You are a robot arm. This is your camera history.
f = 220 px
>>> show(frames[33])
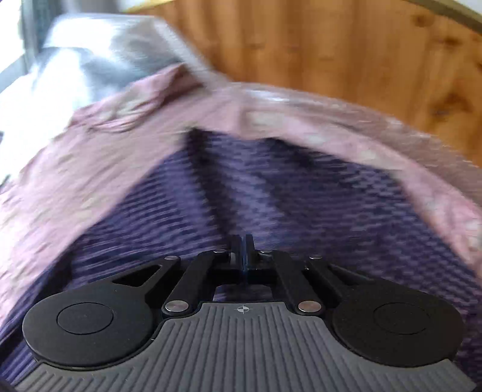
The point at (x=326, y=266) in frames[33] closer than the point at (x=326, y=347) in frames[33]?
No.
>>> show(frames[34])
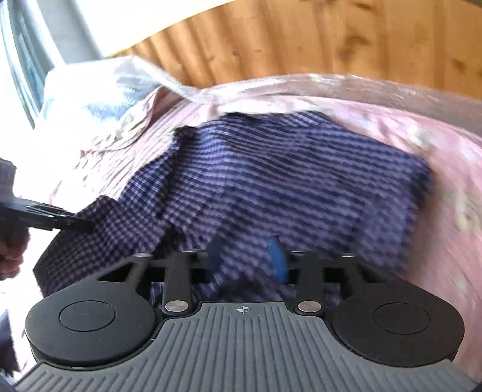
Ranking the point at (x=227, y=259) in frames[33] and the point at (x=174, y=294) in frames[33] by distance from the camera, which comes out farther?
That would be the point at (x=227, y=259) in frames[33].
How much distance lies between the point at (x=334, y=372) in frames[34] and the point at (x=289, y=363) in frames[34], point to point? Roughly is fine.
I'd say 0.01 m.
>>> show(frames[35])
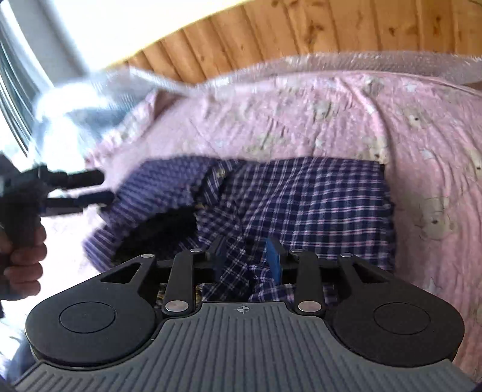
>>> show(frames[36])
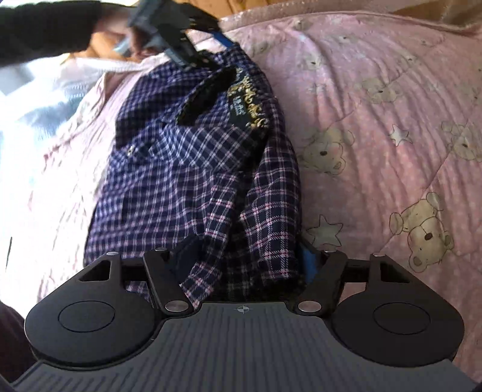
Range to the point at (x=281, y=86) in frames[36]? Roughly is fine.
0.27 m.
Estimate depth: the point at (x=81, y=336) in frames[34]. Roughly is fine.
The depth is 0.04 m.
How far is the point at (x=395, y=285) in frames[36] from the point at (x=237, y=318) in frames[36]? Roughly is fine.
Just about 0.06 m.
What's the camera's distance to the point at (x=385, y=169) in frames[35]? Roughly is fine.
It's roughly 0.25 m from the lens.
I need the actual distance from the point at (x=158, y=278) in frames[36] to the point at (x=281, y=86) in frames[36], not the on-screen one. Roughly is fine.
0.29 m or so.
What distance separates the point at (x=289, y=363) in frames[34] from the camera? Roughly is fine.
Its depth is about 0.04 m.
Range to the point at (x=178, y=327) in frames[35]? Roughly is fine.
Approximately 0.05 m.
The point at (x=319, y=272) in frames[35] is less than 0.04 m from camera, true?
No.
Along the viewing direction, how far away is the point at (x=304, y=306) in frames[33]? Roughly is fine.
0.06 m, roughly.
